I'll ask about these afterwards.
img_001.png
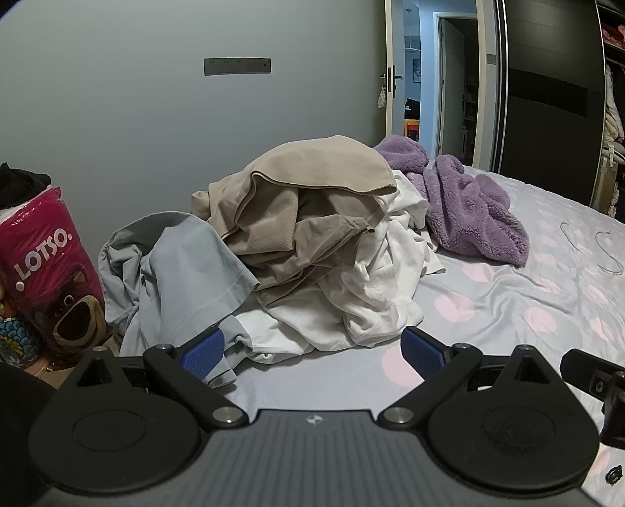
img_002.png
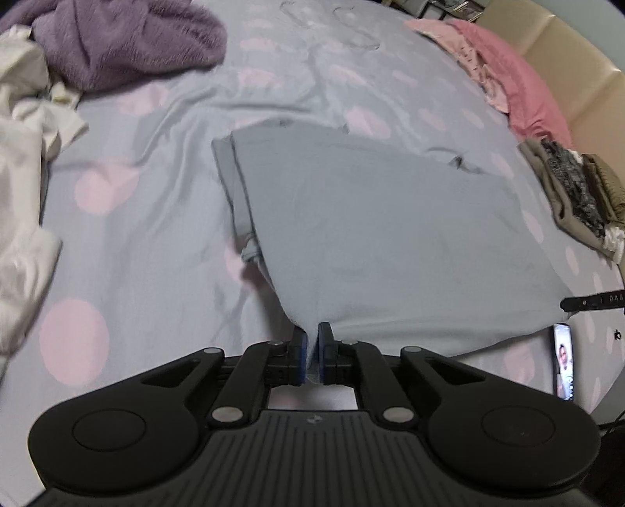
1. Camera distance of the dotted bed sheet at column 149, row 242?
Around 8.6in
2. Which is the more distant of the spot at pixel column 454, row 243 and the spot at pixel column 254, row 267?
The spot at pixel column 454, row 243
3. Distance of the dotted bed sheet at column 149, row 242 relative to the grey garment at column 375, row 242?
Around 7.9in
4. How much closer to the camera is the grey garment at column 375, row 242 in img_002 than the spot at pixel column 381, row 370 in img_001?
3.6in
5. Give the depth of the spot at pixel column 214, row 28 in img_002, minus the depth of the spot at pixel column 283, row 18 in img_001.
-37.3in
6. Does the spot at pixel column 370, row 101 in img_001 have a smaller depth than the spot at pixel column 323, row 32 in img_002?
No
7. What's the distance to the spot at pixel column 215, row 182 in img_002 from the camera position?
Around 10.4in
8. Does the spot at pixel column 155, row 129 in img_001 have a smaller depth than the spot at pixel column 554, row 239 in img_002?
No
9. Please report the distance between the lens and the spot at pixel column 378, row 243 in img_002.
Around 10.3in
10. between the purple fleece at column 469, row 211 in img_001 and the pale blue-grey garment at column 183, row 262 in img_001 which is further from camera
The purple fleece
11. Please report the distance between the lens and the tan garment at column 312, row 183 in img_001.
Around 13.9in
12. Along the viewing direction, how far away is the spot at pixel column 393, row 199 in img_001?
Around 19.0in
